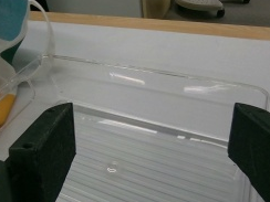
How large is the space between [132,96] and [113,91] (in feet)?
0.10

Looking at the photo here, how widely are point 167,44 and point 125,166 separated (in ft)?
0.84

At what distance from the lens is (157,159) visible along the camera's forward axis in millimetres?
256

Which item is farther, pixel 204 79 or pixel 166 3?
pixel 166 3

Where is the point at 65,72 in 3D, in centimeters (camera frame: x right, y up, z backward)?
(-11.5, 4.8, -39.8)

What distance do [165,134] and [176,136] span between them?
0.01m

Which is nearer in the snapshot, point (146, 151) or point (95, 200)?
point (95, 200)

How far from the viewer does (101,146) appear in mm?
276

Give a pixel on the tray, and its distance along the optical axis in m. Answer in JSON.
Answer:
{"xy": [157, 130], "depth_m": 0.287}

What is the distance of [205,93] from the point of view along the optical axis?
0.33m

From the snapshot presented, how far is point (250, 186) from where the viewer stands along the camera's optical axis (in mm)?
224

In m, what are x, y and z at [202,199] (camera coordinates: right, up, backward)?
(0.061, -0.090, -0.219)

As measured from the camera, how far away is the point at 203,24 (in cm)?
51.8

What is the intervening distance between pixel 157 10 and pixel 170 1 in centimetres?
39.1

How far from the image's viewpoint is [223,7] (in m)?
1.78

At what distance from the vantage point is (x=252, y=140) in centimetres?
8.6

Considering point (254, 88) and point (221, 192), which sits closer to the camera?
point (221, 192)

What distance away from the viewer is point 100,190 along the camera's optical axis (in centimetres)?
23.5
